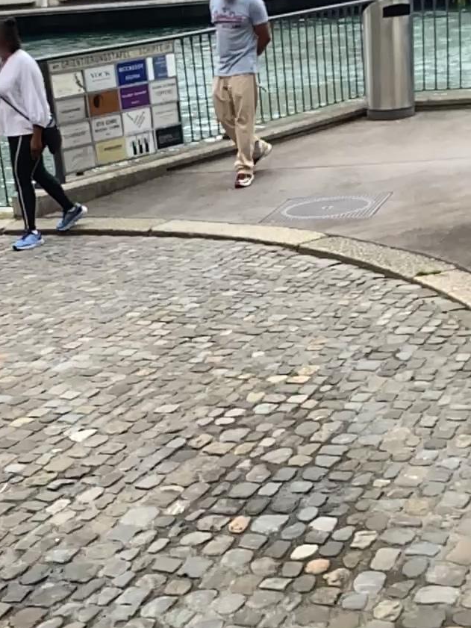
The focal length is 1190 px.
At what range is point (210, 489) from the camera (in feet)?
12.9

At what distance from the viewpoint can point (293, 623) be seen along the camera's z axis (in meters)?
3.04

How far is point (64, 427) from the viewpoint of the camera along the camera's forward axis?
4622mm

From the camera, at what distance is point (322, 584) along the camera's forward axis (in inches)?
127
